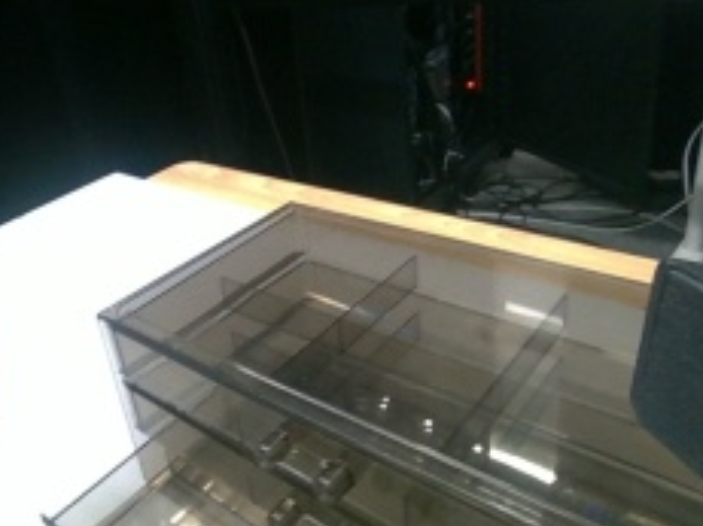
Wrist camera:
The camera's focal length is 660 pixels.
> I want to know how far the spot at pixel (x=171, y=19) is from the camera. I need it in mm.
About 1479 millimetres.
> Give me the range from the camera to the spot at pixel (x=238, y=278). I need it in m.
About 0.331 metres.
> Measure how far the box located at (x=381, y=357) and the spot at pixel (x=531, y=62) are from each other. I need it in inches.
About 84.2 inches.
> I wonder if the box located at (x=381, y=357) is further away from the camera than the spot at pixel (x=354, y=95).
No.
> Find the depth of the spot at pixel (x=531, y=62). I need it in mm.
About 2244 millimetres.
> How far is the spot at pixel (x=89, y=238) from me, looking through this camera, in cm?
About 57.0 centimetres.
